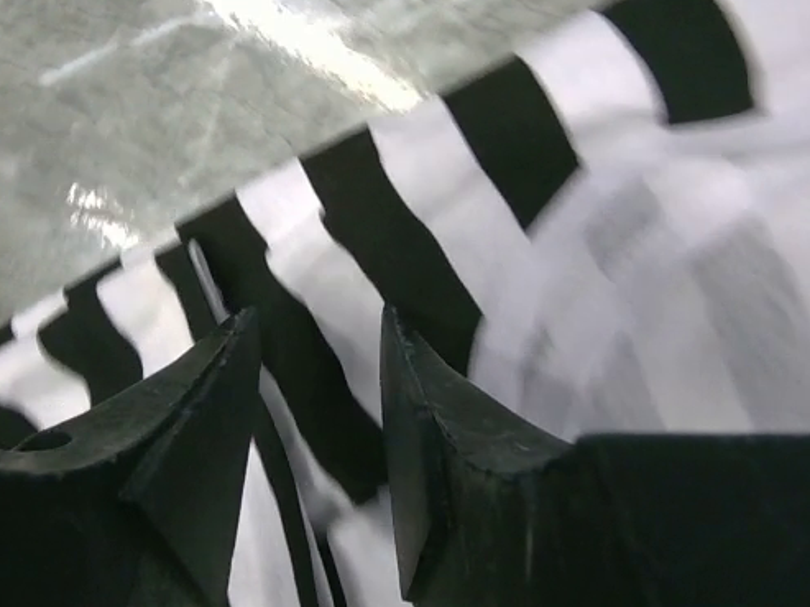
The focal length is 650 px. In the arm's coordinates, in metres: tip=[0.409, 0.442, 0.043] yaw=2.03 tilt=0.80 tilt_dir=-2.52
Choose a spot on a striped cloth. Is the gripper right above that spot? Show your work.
Striped cloth: pixel (610, 224)
Spot straight below the gripper: (332, 309)
Gap right in the picture ~ 0.068 m
Gap up in the picture ~ 0.023 m
Picture right, in the arm's axes = (cos(yaw), sin(yaw)) = (cos(2.03), sin(2.03)) = (-0.443, 0.896)
Picture up, in the arm's axes = (-sin(yaw), cos(yaw)) = (-0.896, -0.443)
Move = gap right * picture right + gap up * picture up = 0.068 * (-0.443, 0.896) + 0.023 * (-0.896, -0.443) = (-0.051, 0.051) m
Goal = tip + move = (0.409, 0.442) + (-0.051, 0.051) = (0.358, 0.493) m
Length of the move = sqrt((-0.051)**2 + 0.051**2) = 0.072 m
Lined up (within 0.02 m)? 0.072 >= 0.02, so no
